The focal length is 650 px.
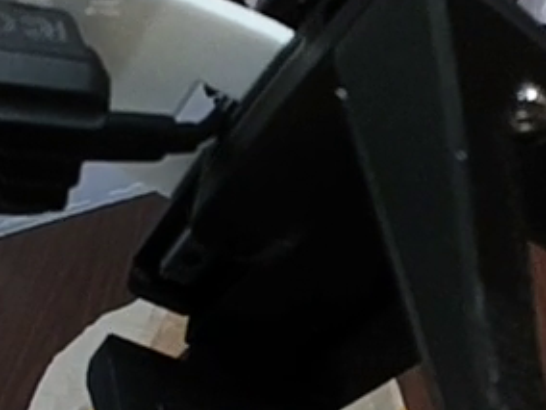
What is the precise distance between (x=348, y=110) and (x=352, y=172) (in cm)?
2.9

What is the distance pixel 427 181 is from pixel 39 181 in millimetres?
69

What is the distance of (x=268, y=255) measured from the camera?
128mm

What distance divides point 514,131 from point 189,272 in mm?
87

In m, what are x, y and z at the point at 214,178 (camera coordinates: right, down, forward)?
(-0.010, -0.005, 0.116)

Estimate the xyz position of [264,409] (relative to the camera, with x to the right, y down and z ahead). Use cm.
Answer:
(-0.2, 5.0, 15.2)

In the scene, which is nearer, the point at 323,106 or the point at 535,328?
the point at 535,328

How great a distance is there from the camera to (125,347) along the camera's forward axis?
14.5 centimetres

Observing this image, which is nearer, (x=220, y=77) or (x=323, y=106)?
(x=323, y=106)

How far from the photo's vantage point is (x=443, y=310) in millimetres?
64

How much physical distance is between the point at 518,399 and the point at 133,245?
0.612 m

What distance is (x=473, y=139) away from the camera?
6.8 centimetres

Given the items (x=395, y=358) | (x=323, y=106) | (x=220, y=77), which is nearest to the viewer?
(x=323, y=106)

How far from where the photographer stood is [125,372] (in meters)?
0.139

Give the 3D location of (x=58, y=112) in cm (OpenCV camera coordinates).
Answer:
(-3.4, -1.5, 9.8)

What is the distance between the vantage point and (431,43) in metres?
0.072

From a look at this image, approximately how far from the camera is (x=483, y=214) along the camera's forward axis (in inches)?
2.57

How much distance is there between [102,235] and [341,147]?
2.003 feet

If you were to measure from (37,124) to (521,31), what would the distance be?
7.2 centimetres

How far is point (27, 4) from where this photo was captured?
10.0 centimetres

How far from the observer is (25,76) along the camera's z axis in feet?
0.303

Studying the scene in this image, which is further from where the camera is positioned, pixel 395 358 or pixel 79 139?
pixel 395 358

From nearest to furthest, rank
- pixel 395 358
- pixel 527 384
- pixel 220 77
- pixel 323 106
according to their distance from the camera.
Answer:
pixel 527 384 < pixel 323 106 < pixel 220 77 < pixel 395 358
